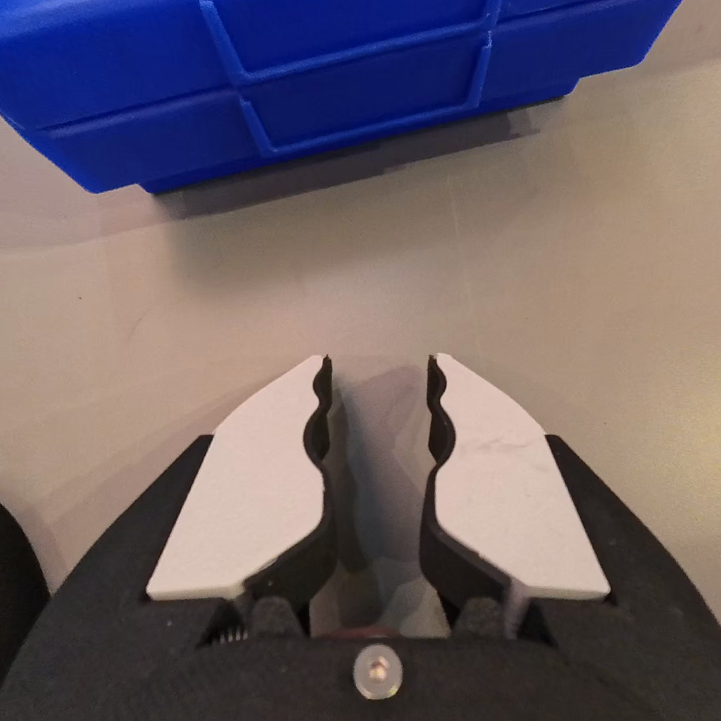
| the spot at pixel column 615, row 478 to the blue plastic bin at column 291, row 45 dist | 168 mm |
| distant one of the spot at pixel column 34, row 185, the spot at pixel column 615, row 478 | The spot at pixel column 34, row 185 |
| the spot at pixel column 109, row 24 depth from viewpoint | 106 mm |
| farther from viewpoint the blue plastic bin at column 291, row 45 vs the spot at pixel column 248, row 653 | The blue plastic bin at column 291, row 45 |
| lens-to-spot at pixel column 300, row 424 distance | 95 mm |
| distance from the spot at pixel column 262, row 120 to the spot at pixel column 300, row 424 | 102 mm |
| camera-to-spot at pixel column 10, row 120 distance | 122 mm |
